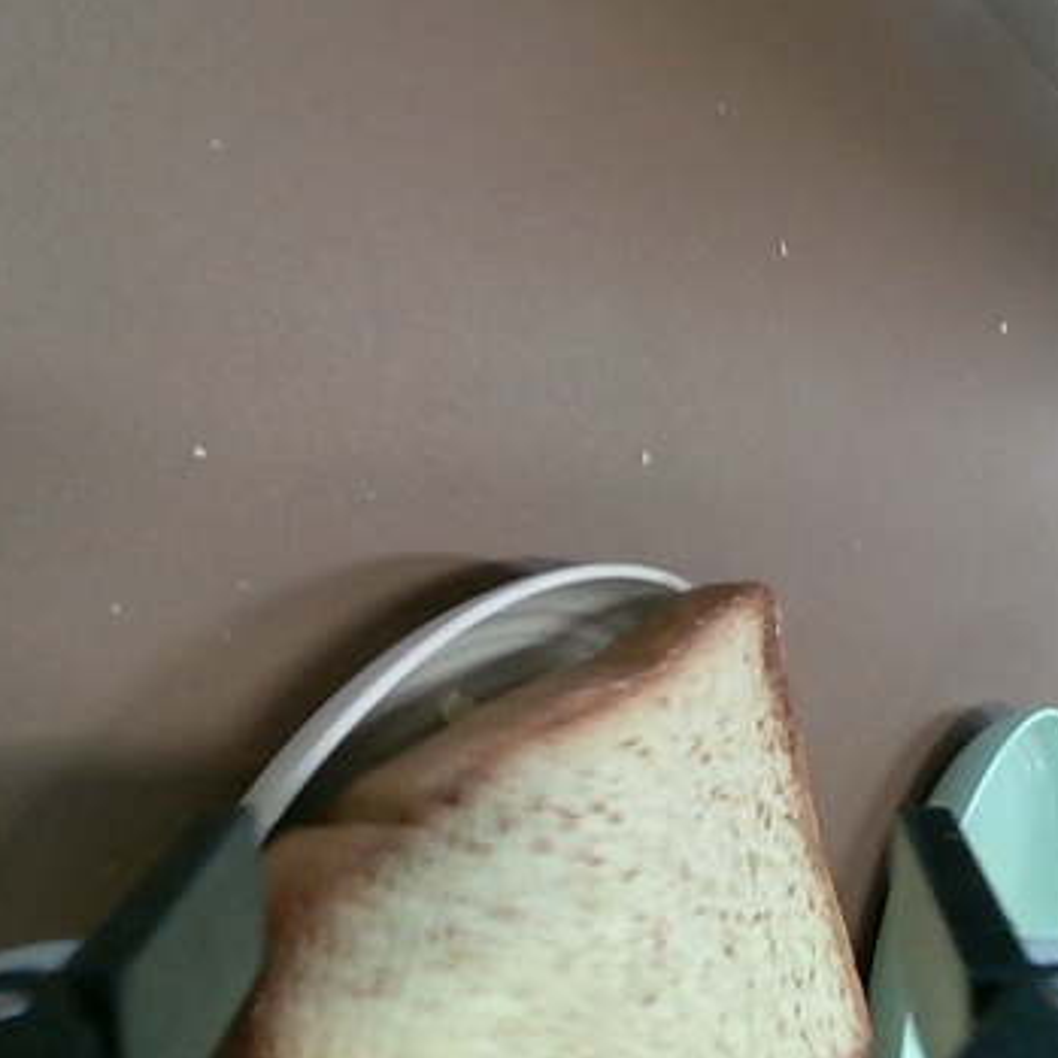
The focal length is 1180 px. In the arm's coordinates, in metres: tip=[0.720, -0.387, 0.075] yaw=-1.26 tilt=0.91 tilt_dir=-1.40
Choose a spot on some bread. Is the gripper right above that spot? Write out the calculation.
Bread: at (571, 904)
Where the gripper would land: (311, 720)
Gap right in the picture ≈ 0.030 m
Gap up in the picture ≈ -0.039 m
Picture right, in the arm's axes = (cos(yaw), sin(yaw)) = (cos(-1.26), sin(-1.26)) = (0.306, -0.952)
Picture up, in the arm's axes = (-sin(yaw), cos(yaw)) = (0.952, 0.306)
Move = gap right * picture right + gap up * picture up = 0.030 * (0.306, -0.952) + (-0.039) * (0.952, 0.306) = (-0.028, -0.040) m
Goal = tip + move = (0.720, -0.387) + (-0.028, -0.040) = (0.692, -0.427) m
Length of the move = sqrt((-0.028)^2 + (-0.040)^2) = 0.049 m
Lined up (within 0.02 m)? 0.049 >= 0.02, so no
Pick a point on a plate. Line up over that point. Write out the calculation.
Plate: at (532, 626)
Where the gripper would land: (311, 720)
Gap right in the picture ≈ 0.065 m
Gap up in the picture ≈ -0.006 m (measured in the arm's xy plane; from this camera angle, the point appears above the landing spot)
Picture right, in the arm's axes = (cos(yaw), sin(yaw)) = (cos(-1.26), sin(-1.26)) = (0.306, -0.952)
Picture up, in the arm's axes = (-sin(yaw), cos(yaw)) = (0.952, 0.306)
Move = gap right * picture right + gap up * picture up = 0.065 * (0.306, -0.952) + (-0.006) * (0.952, 0.306) = (0.014, -0.064) m
Goal = tip + move = (0.720, -0.387) + (0.014, -0.064) = (0.734, -0.451) m
Length of the move = sqrt(0.014^2 + (-0.064)^2) = 0.066 m
Lined up before moving (within 0.02 m)? 0.066 >= 0.02, so no
